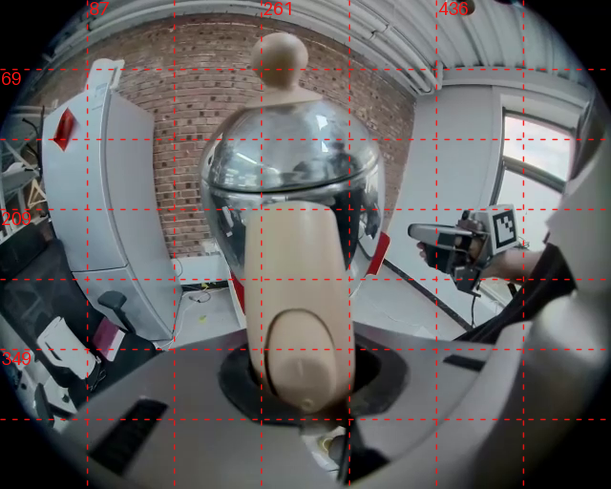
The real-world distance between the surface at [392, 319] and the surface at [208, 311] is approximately 1720 millimeters.
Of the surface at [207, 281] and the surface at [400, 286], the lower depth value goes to the surface at [207, 281].
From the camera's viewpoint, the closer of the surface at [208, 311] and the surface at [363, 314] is the surface at [208, 311].
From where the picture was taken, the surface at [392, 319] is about 1221 millimeters away.
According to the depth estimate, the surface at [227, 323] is 989 millimeters from the camera.
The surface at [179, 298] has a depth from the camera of 1018 millimeters.
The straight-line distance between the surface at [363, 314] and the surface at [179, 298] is 1728 millimeters.
